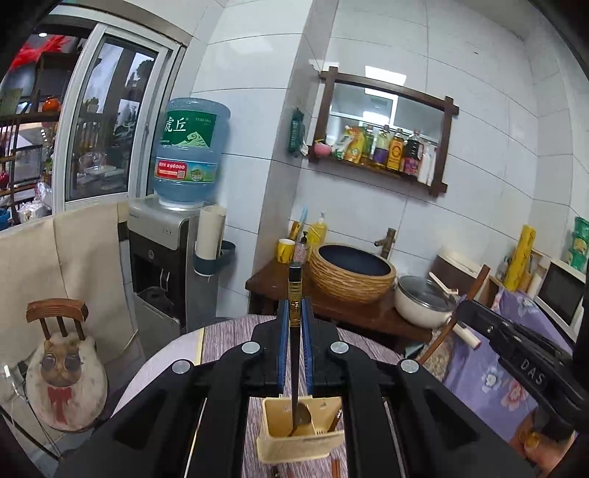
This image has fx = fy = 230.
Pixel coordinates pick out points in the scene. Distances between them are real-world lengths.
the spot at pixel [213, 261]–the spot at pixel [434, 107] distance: 1.32 meters.
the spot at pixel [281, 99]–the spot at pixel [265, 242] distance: 0.61 meters.
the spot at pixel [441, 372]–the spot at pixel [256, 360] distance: 1.00 meters.
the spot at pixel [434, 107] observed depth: 0.87 meters.
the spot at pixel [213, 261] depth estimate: 0.76 meters.
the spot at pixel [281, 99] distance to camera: 0.73 meters.
